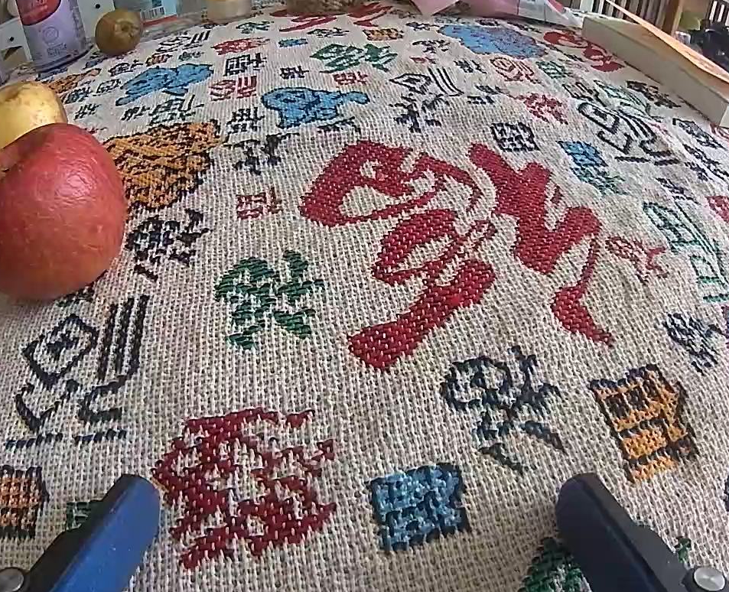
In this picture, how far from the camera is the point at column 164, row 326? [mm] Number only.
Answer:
142
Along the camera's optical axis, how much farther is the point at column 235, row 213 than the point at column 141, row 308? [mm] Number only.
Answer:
35
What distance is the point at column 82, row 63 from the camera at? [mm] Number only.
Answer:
368
